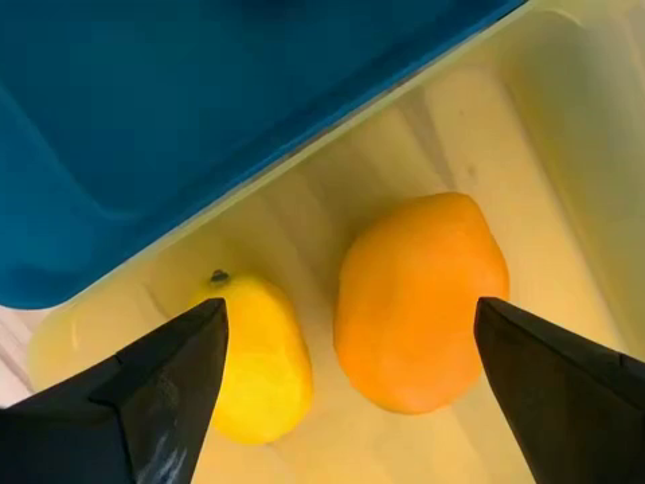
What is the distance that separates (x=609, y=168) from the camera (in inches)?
5.99

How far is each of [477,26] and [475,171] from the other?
0.276 feet

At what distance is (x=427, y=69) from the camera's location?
0.107 meters

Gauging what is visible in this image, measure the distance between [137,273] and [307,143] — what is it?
0.107 metres

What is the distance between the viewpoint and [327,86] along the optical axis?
0.551 ft

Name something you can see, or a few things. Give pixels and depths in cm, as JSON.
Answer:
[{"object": "yellow tray", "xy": [575, 160], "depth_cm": 16.8}, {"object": "lemon", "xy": [255, 366], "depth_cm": 14.4}]

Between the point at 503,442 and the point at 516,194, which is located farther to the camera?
the point at 503,442

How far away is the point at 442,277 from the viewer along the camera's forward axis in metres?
0.130

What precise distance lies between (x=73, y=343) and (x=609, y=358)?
0.141 m

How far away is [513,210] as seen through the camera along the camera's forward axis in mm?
188

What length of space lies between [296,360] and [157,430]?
84mm

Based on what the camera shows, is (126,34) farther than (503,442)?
No

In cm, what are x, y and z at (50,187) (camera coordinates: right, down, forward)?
(-9.8, -2.0, 15.3)

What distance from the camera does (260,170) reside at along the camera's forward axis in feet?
0.360

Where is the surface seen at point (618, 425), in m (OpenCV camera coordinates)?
(0.043, 0.027, 0.064)

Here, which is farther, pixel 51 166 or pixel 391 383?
pixel 51 166

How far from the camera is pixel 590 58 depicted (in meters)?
0.130

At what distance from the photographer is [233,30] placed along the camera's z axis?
0.526ft
